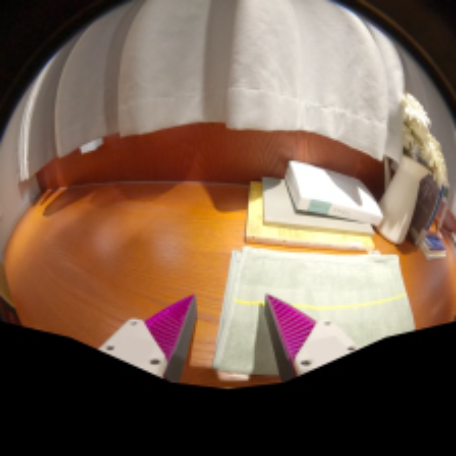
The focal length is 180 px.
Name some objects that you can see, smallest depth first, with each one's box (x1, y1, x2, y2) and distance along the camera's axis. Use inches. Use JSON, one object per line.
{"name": "light green towel", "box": [214, 246, 415, 375], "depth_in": 7.8}
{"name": "yellow book", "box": [246, 181, 375, 250], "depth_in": 12.0}
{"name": "white book", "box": [285, 161, 383, 226], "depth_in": 12.1}
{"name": "gray book", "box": [263, 177, 375, 234], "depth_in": 12.9}

